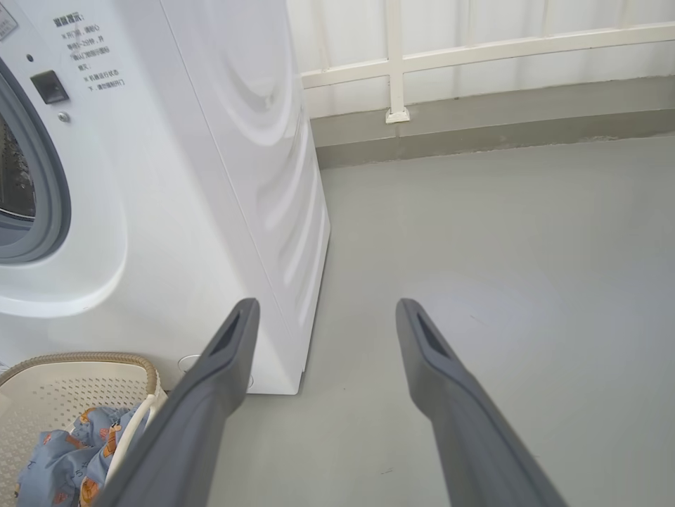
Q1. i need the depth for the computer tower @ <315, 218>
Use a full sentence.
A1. I can't see the computer tower here.

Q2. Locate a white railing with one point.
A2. <394, 64>

